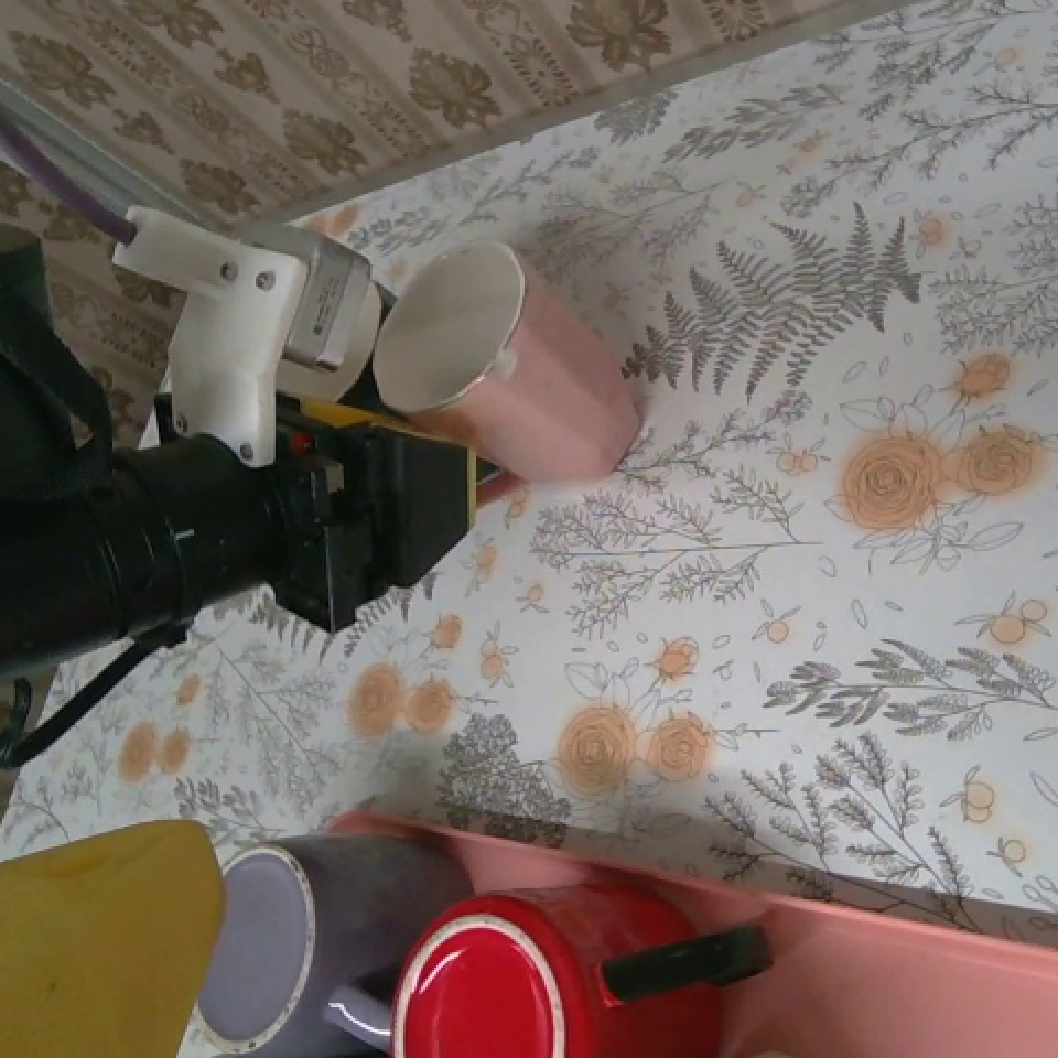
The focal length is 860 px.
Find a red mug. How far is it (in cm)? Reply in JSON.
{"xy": [578, 970], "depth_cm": 26.1}
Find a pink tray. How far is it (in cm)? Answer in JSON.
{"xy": [862, 986], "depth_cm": 29.2}
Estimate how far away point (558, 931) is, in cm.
27.0
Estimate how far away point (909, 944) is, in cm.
28.9
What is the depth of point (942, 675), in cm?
31.9
